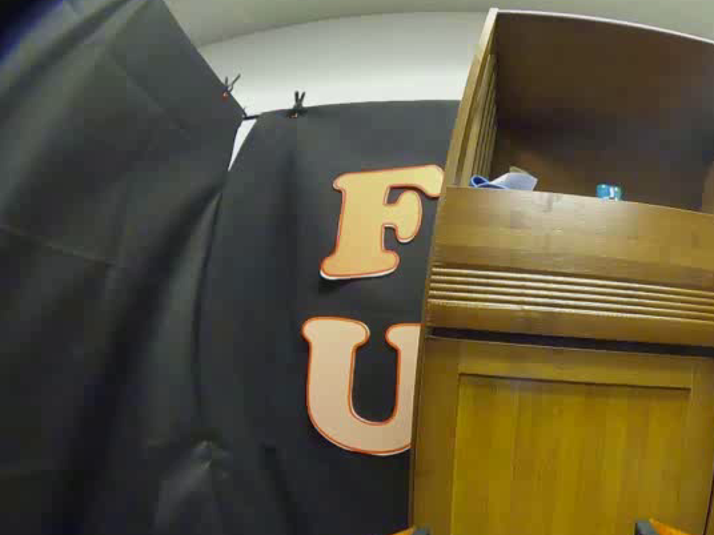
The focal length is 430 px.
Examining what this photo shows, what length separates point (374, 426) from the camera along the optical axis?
2.791ft

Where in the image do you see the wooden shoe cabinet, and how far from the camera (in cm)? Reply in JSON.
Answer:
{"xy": [658, 305], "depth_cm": 29.7}

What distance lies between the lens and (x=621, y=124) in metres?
0.721

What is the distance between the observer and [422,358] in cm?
35.3

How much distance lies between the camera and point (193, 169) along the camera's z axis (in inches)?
38.79

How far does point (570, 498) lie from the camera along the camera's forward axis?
27.4 centimetres

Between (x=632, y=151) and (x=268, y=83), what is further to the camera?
(x=268, y=83)

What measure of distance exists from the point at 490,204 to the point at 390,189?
650mm

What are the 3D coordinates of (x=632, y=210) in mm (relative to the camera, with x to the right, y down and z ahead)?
(251, -71, 340)

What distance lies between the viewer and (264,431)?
93.3cm

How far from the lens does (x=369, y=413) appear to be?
86.6cm

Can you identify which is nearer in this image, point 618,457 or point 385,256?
point 618,457

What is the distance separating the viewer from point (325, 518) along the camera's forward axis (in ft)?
2.787

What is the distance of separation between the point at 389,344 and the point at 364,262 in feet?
0.707

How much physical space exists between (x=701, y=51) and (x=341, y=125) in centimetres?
93.3

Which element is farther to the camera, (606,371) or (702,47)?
(702,47)

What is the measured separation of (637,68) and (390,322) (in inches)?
29.68

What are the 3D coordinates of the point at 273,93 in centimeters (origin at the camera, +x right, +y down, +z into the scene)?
(-36.6, -71.4, 144.9)
